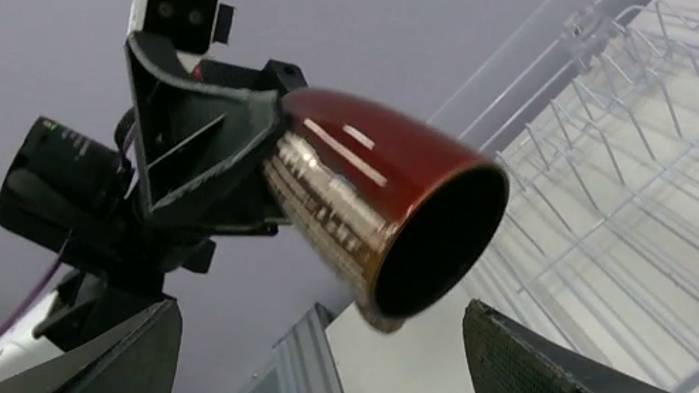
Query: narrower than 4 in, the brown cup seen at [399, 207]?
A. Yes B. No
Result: A.
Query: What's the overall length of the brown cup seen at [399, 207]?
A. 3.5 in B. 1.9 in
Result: A.
